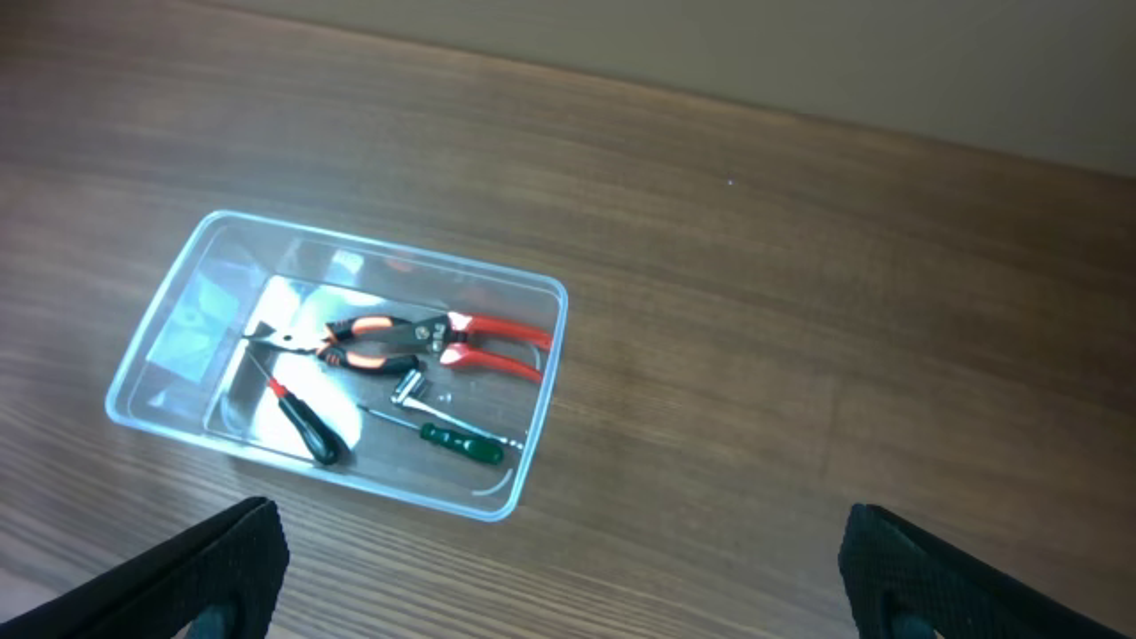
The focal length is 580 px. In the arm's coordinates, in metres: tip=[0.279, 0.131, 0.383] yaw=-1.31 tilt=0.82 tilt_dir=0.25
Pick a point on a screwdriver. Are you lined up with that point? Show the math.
Screwdriver: pixel (471, 446)
Where the gripper would land if lowered straight down: (561, 551)
Offset right in the image: about -0.076 m
Offset up in the image: about 0.081 m
Image right, in the arm's axes = (cos(yaw), sin(yaw)) = (cos(-1.31), sin(-1.31)) = (0.258, -0.966)
Image up, in the arm's axes = (-sin(yaw), cos(yaw)) = (0.966, 0.258)
Move = offset right * image right + offset up * image up = -0.076 * (0.258, -0.966) + 0.081 * (0.966, 0.258) = (0.059, 0.094) m
Target = tip + move = (0.279, 0.131) + (0.059, 0.094) = (0.338, 0.225) m
Length of the move = sqrt(0.059^2 + 0.094^2) = 0.111 m
Lined up (within 0.02 m)? 0.111 >= 0.02, so no
